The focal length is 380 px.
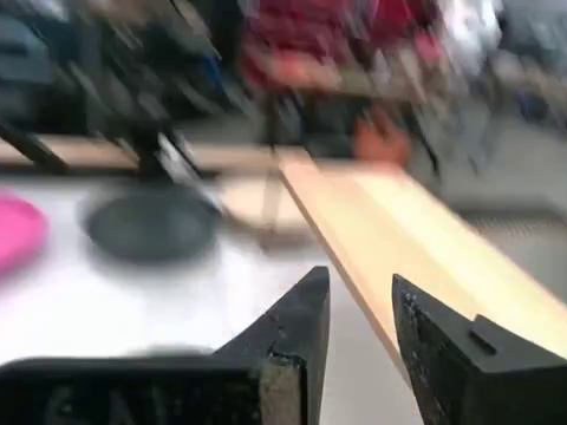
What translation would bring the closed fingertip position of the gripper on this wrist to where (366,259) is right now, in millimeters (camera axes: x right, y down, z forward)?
(55, 23, 231)

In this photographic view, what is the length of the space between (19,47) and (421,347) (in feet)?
8.034

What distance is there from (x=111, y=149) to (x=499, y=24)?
12.161 ft

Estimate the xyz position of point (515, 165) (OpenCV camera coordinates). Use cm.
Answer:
(234.4, -47.3, 365.1)

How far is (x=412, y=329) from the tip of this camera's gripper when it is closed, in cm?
2.7

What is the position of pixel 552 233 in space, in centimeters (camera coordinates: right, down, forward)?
(185.8, 14.3, 247.1)

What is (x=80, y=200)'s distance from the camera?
0.608 metres

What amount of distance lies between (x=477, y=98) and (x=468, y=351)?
3957 millimetres

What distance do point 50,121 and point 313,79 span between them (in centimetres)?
165.1

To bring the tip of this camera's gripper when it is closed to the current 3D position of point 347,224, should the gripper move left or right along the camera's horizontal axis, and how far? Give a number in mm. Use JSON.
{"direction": "right", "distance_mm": 46}

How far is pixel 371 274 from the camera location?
0.321 meters

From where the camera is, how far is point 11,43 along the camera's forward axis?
195.1 centimetres

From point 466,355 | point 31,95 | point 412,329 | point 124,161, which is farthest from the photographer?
point 31,95

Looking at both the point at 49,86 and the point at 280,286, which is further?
the point at 49,86

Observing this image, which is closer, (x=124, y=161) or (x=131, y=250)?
(x=131, y=250)

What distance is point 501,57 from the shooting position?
3234mm

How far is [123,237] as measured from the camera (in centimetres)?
53.7

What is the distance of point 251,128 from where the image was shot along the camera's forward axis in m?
3.229

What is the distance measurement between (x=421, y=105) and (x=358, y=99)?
2.417 ft

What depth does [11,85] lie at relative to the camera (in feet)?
6.761

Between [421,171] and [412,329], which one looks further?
[421,171]

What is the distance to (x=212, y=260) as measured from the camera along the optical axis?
531 millimetres

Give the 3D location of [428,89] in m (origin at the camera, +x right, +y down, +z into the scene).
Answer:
(1.276, -1.088, 3.262)

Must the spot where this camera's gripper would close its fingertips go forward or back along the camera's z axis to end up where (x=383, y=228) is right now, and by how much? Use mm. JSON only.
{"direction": "forward", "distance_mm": 285}

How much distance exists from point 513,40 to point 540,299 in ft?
12.633

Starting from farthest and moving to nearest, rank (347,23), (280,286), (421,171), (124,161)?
(347,23) → (421,171) → (124,161) → (280,286)

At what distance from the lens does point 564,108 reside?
3328 millimetres
